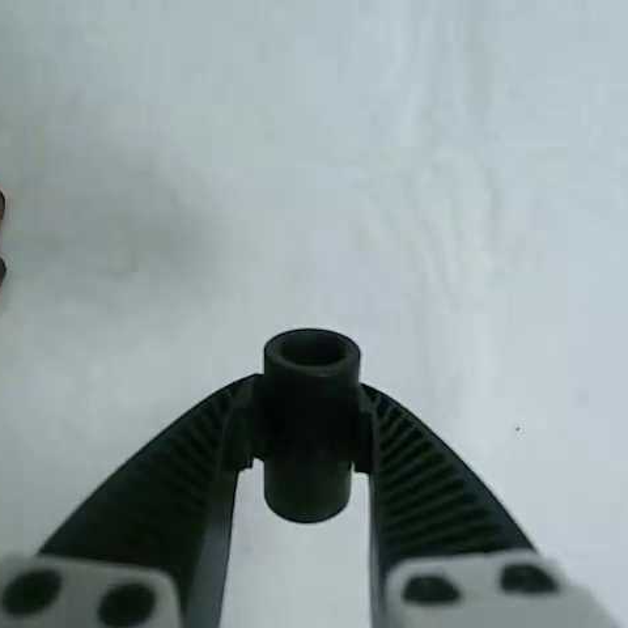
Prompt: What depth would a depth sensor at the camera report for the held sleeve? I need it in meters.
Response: 0.120 metres

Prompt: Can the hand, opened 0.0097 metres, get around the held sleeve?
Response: No

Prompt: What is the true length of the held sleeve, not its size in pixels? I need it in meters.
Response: 0.043 metres

